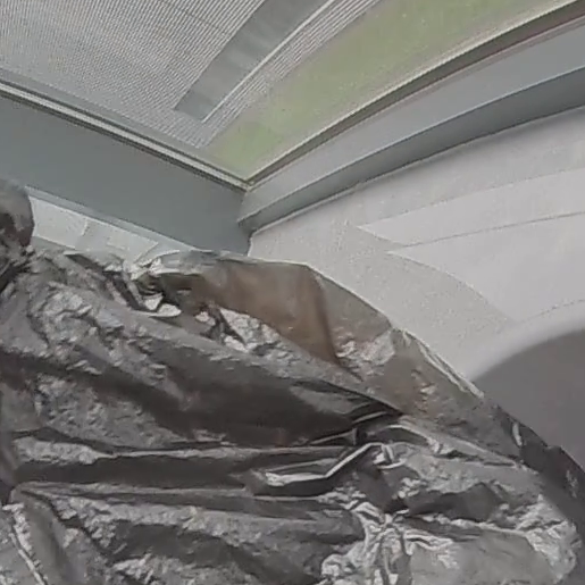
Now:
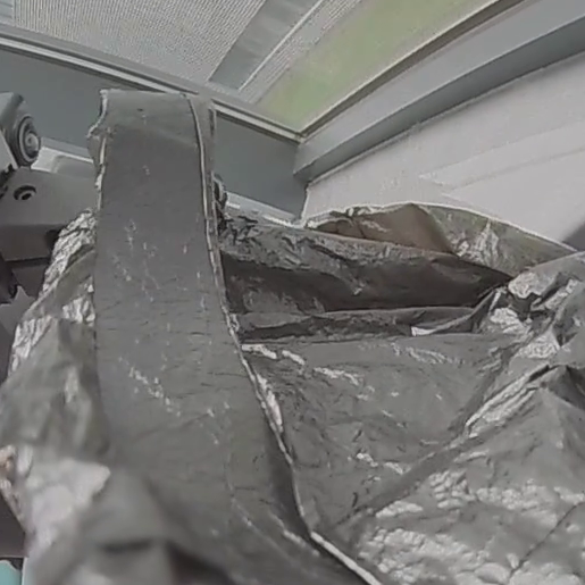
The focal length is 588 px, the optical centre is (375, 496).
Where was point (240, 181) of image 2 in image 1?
[176, 232]
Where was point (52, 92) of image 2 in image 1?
[0, 128]
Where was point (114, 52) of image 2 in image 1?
[68, 88]
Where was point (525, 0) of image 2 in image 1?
[480, 60]
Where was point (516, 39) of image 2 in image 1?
[468, 101]
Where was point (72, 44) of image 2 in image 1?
[24, 74]
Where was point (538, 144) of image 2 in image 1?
[485, 213]
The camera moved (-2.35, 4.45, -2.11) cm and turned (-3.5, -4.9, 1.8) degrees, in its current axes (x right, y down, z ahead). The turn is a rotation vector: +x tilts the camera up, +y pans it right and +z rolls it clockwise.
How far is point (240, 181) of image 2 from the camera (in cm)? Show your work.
In image 1: (176, 232)
Lens distortion: too large to triangulate
Depth ≈ 103.6 cm
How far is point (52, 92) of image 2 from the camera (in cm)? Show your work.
In image 1: (0, 128)
Lens distortion: too large to triangulate
Depth ≈ 80.5 cm
